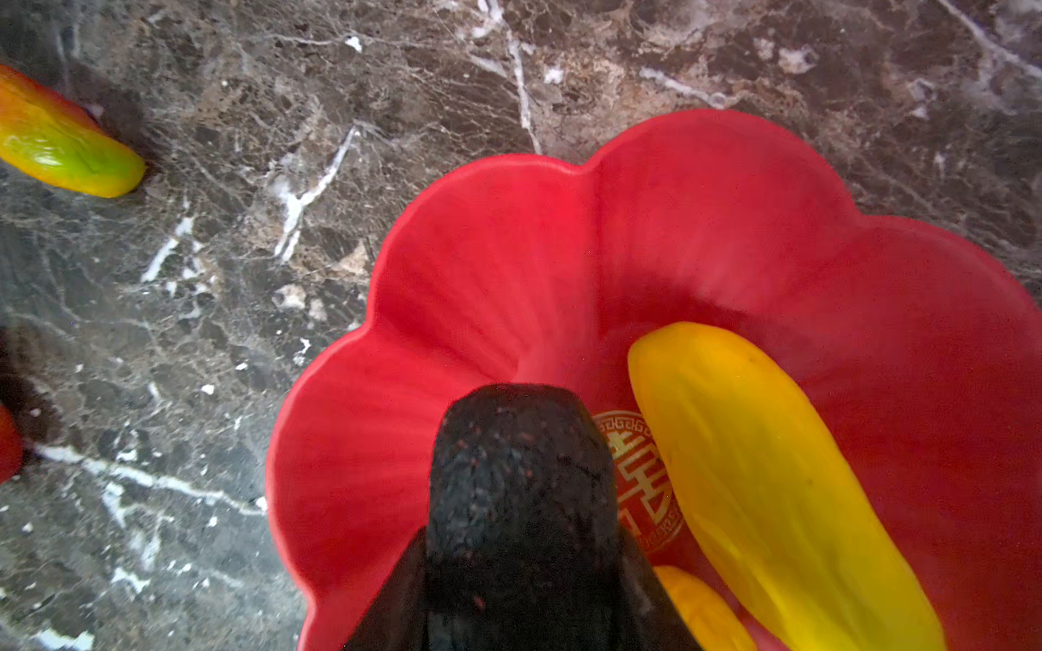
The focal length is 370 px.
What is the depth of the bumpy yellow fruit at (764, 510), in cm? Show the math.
Physical span: about 5.3 cm
Edges: (702, 547), (845, 462)
Span in the image = sqrt((845 - 702)^2 + (547 - 462)^2) = 166 px
Depth = focal length * physical span / span in the image = 370 * 5.3 / 166 = 11.8 cm
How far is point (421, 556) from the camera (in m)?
0.07
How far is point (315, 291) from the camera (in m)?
0.18
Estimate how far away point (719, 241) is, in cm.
13.7
